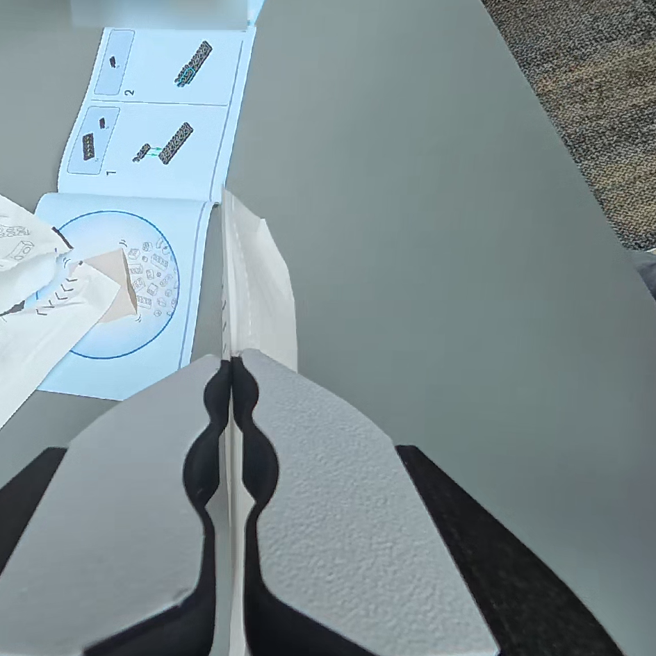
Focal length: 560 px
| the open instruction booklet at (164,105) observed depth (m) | 0.363 |
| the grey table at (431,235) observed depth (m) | 0.332 |
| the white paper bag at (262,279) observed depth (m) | 0.163 |
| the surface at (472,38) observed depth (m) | 0.388 |
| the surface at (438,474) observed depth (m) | 0.092 |
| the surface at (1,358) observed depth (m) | 0.283 |
